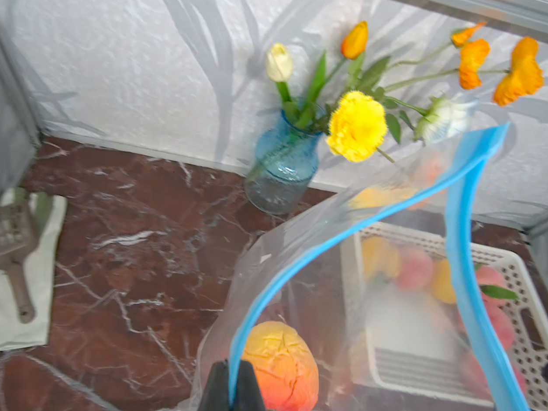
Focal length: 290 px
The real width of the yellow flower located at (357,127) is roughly 3 inches.
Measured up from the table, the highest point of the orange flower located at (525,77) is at 14 inches.
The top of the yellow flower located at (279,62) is 12 inches above the table.
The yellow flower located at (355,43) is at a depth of 16 inches.
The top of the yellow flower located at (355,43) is 13 inches above the table.
